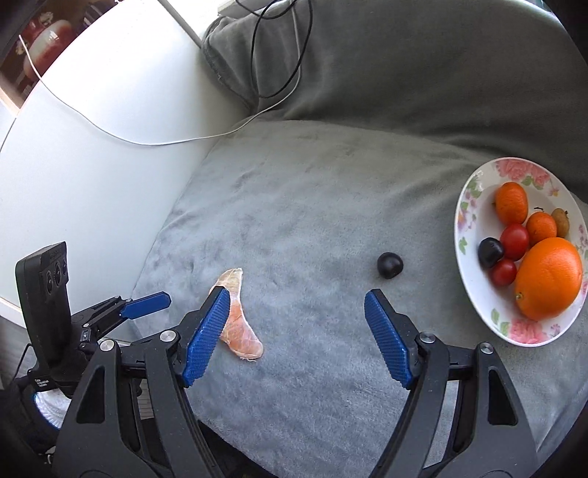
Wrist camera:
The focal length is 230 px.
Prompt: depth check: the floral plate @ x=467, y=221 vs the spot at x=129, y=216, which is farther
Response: Looks like the spot at x=129, y=216.

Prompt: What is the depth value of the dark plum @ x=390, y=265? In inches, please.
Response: Somewhere near 7.0 in.

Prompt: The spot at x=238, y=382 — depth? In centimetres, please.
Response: Somewhere near 19.7 cm.

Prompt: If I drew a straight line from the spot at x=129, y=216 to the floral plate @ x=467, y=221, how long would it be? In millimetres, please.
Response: ~481 mm

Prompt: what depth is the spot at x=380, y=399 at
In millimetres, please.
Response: Close to 141 mm.

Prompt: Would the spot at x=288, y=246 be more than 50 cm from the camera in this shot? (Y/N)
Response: N

